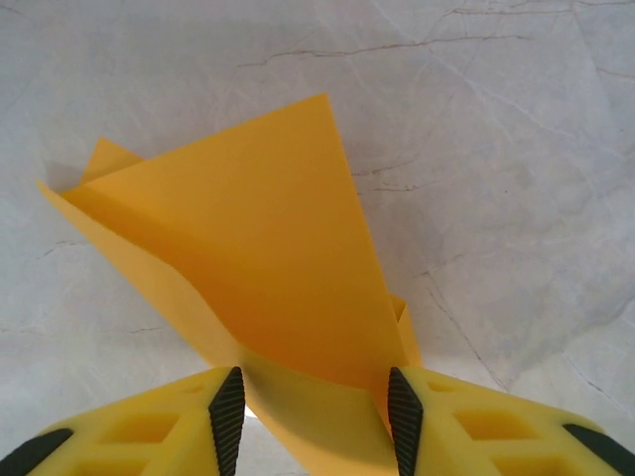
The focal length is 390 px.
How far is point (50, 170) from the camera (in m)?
0.11
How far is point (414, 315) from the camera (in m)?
0.11
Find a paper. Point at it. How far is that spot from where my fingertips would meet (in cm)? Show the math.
Where the fingertips would meet: at (315, 386), depth ≈ 9.3 cm
Paper: at (236, 230), depth ≈ 10.2 cm
Forward = object depth − fingertip depth = 10.2 − 9.3 = 0.9 cm
Right of the fingertips ≈ -2.0 cm
Down from the fingertips ≈ -3.7 cm
Straight-line distance = √(forward² + right² + down²) = √(0.9² + (-2.0)² + (-3.7)²) = 4.3 cm
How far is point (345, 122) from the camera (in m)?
0.10
